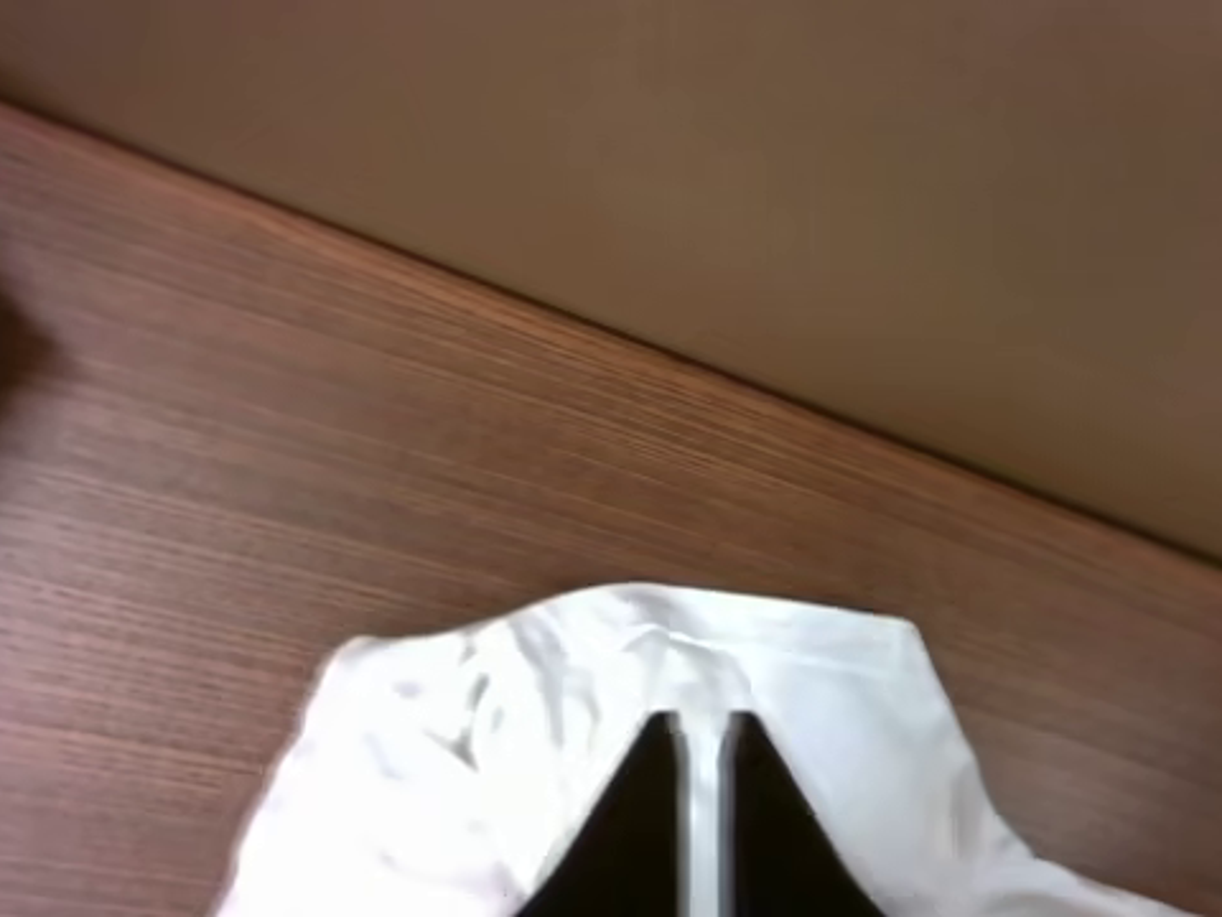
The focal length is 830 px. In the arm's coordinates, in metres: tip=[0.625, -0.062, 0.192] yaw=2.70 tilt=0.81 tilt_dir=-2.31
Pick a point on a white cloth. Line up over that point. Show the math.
White cloth: pixel (469, 727)
Where the gripper would land: (530, 732)
Error right in the image: about -0.019 m
Error up in the image: about 0.001 m
Image right, in the arm's axes = (cos(yaw), sin(yaw)) = (cos(2.70), sin(2.70)) = (-0.904, 0.427)
Image up, in the arm's axes = (-sin(yaw), cos(yaw)) = (-0.427, -0.904)
Move = error right * image right + error up * image up = -0.019 * (-0.904, 0.427) + 0.001 * (-0.427, -0.904) = (0.017, -0.009) m
Goal = tip + move = (0.625, -0.062) + (0.017, -0.009) = (0.642, -0.071) m
Distance to move = sqrt(0.017^2 + (-0.009)^2) = 0.019 m
Already lined up (within 0.02 m)? 0.019 < 0.02, so yes
